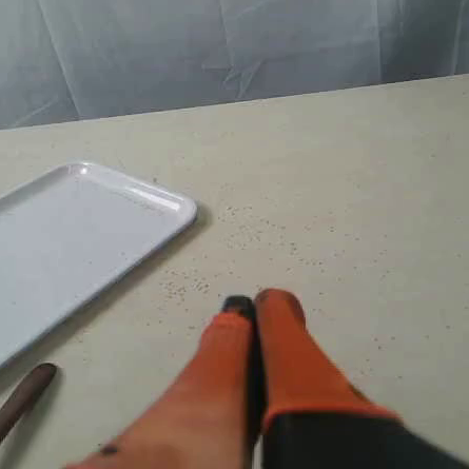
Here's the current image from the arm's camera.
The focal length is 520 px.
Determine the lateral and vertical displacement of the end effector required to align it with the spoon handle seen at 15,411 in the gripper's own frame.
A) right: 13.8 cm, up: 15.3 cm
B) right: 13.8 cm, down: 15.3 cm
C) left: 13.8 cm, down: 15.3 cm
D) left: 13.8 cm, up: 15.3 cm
C) left: 13.8 cm, down: 15.3 cm
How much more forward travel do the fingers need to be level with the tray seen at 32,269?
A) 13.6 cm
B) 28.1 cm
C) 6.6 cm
B) 28.1 cm
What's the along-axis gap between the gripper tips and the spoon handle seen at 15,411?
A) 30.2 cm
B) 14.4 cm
B) 14.4 cm
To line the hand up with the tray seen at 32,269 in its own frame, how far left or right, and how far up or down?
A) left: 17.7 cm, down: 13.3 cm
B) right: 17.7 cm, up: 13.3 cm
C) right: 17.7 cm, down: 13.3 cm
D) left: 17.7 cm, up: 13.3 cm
A) left: 17.7 cm, down: 13.3 cm
